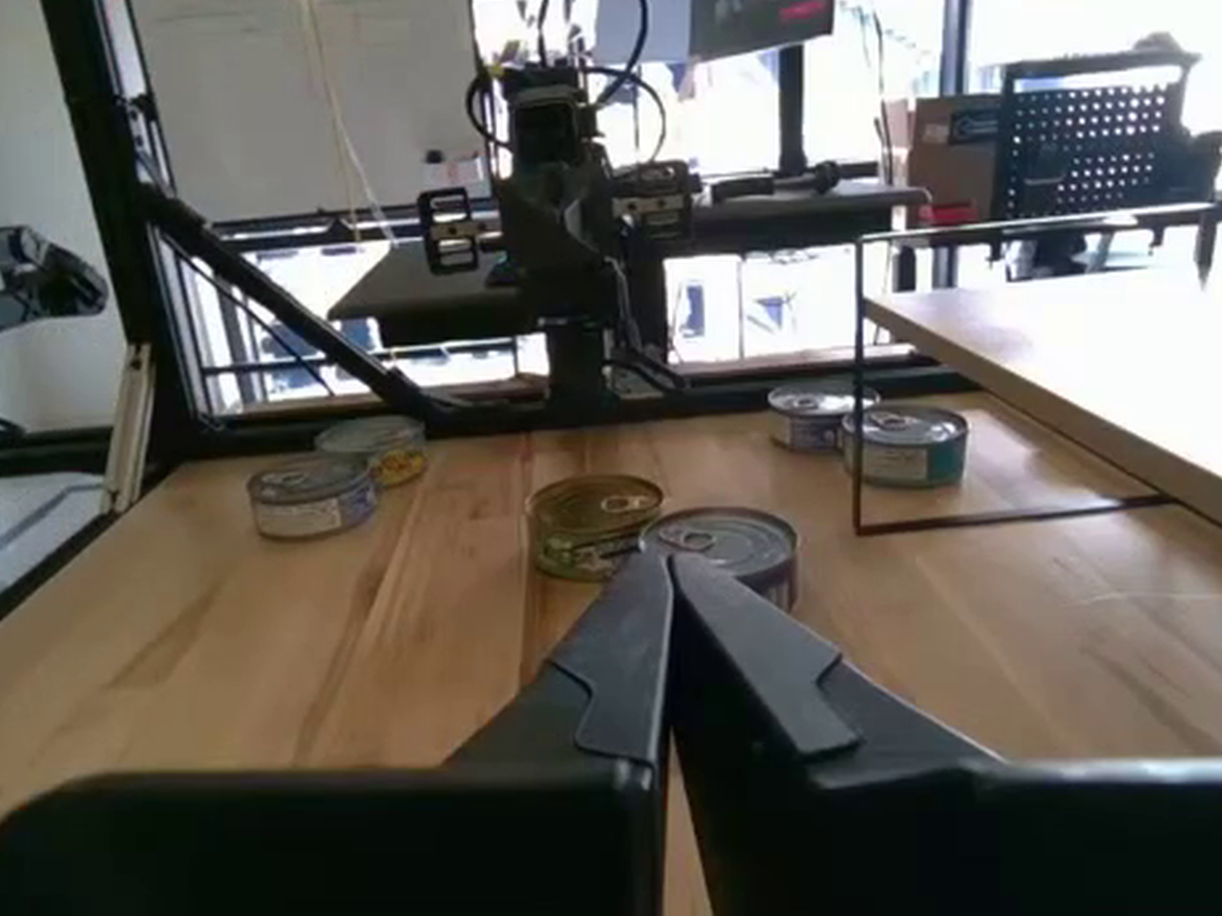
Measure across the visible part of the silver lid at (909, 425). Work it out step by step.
Actual span ~ 7.1 cm
Opposite edges: (861, 425), (967, 425)
Apparent span = 967 - 861 = 106 px
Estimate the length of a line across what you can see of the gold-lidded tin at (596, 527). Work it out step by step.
Actual span ~ 6.9 cm
Opposite edges: (529, 527), (645, 527)
Apparent span = 645 - 529 = 116 px
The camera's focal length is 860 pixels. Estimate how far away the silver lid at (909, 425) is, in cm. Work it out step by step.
Depth = focal length * actual span / apparent span = 860 * 7.1 / 106 = 57.6 cm
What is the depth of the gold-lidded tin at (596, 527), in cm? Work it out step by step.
Depth = focal length * actual span / apparent span = 860 * 6.9 / 116 = 51.2 cm
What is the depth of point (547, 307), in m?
0.699
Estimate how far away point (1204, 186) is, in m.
2.185
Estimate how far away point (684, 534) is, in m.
0.478
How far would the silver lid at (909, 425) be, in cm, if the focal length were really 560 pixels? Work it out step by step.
Depth = focal length * actual span / apparent span = 560 * 7.1 / 106 = 37.5 cm
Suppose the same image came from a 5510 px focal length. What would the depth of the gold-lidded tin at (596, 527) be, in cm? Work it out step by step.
Depth = focal length * actual span / apparent span = 5510 * 6.9 / 116 = 327.8 cm
